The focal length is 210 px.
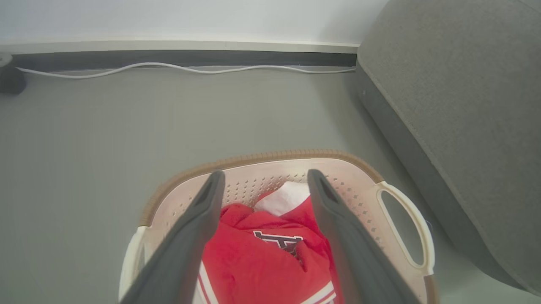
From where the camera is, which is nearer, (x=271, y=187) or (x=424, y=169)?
(x=271, y=187)

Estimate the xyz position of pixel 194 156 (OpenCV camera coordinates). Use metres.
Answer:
(-0.158, -0.007, 0.418)

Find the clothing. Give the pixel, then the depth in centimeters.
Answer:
(262, 262), 25.1 centimeters

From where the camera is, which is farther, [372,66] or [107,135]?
[372,66]

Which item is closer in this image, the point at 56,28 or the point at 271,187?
the point at 271,187

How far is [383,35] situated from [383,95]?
0.126 m

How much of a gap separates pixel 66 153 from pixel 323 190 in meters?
0.496

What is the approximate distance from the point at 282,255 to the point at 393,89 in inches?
15.83

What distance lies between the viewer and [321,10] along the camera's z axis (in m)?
0.526

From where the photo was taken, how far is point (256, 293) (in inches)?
9.42

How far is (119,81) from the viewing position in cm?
47.7

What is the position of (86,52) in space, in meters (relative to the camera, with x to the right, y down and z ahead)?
(-0.427, -0.245, 0.447)

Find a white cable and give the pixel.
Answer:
(181, 68)

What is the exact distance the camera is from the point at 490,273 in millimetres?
328

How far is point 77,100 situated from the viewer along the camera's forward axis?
1.406 feet

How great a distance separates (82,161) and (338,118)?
0.581 meters

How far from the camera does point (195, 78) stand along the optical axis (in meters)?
0.530

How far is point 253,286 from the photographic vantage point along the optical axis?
0.242 m

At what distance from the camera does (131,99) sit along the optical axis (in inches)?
18.01
